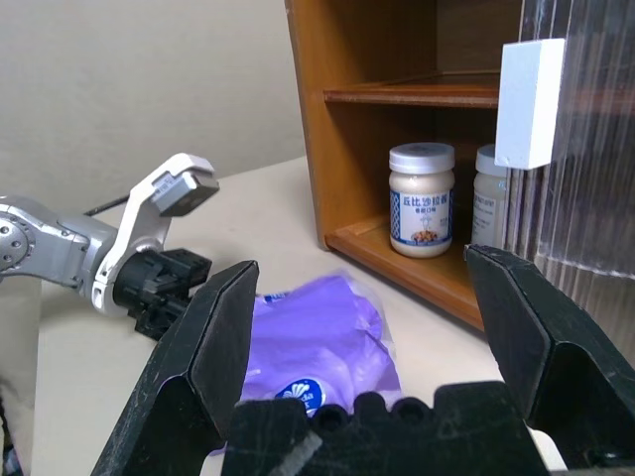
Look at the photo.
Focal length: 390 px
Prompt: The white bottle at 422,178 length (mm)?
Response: That's around 99mm.

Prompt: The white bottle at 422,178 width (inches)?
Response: I'd put it at 2.0in.

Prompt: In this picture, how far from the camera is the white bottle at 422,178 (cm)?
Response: Approximately 31.8cm.

